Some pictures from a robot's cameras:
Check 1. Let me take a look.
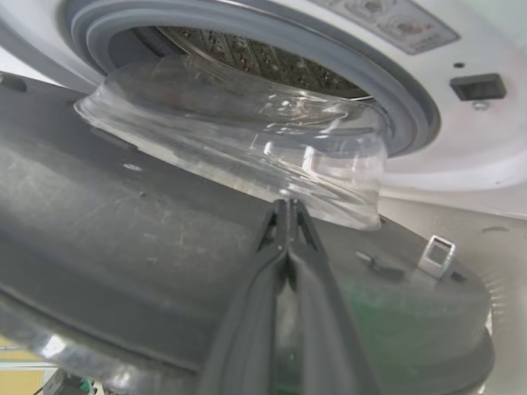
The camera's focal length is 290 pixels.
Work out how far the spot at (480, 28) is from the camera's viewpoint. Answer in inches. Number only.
4.0
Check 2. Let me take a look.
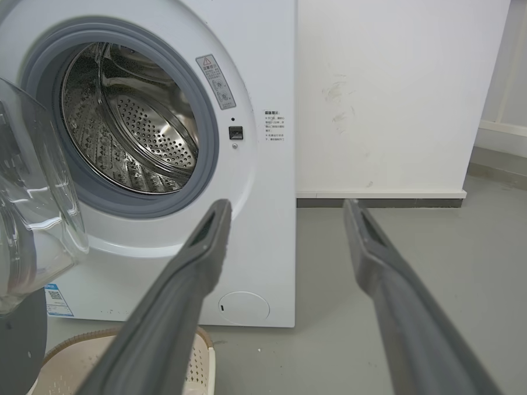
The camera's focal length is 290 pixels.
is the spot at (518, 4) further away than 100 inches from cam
No
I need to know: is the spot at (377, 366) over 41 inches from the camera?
No
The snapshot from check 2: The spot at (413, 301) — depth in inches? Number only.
2.7
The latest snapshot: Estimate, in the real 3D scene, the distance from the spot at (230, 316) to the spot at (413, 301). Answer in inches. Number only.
25.9
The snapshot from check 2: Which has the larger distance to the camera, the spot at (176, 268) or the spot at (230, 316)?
spot at (230, 316)
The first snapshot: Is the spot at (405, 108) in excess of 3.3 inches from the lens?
Yes
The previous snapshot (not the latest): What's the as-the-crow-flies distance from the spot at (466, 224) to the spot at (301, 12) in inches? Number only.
22.6
